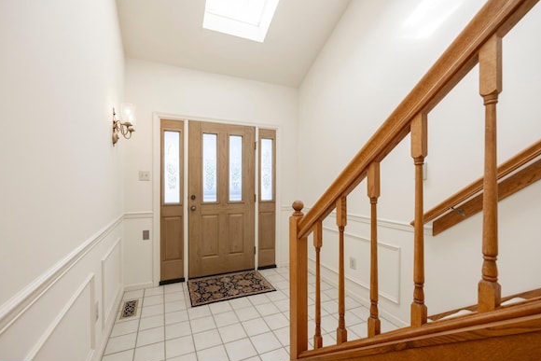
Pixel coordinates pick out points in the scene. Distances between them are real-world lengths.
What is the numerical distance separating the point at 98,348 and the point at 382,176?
2573mm

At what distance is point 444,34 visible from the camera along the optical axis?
173 cm

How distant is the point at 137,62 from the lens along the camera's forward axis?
8.87 ft

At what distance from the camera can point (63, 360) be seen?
1.01 m

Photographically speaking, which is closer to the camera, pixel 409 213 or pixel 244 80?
pixel 409 213

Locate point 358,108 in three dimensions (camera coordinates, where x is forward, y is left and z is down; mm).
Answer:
(2453, -917, -751)

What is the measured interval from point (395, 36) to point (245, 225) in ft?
8.71

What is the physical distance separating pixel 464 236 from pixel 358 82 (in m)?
1.70

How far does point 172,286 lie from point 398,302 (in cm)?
242

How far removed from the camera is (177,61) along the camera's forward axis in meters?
2.82

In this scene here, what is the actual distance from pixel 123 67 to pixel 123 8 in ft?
1.86

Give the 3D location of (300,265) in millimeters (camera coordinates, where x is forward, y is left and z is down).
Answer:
(1190, -154, 440)

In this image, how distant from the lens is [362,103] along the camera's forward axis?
2.41 m

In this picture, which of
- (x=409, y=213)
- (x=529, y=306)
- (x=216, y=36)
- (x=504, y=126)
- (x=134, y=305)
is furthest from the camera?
(x=216, y=36)

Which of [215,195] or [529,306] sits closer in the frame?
[529,306]

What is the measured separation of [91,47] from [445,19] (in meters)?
2.41

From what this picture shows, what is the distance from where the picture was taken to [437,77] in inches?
25.3

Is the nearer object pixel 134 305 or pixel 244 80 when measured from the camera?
pixel 134 305

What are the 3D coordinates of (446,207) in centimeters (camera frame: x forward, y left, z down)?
(156, -116, 18)

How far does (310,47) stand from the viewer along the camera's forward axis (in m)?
2.99

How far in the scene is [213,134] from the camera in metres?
3.04

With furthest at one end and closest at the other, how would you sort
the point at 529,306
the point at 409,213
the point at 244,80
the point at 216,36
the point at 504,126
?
the point at 244,80 → the point at 216,36 → the point at 409,213 → the point at 504,126 → the point at 529,306

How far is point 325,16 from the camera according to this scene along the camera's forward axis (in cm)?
268
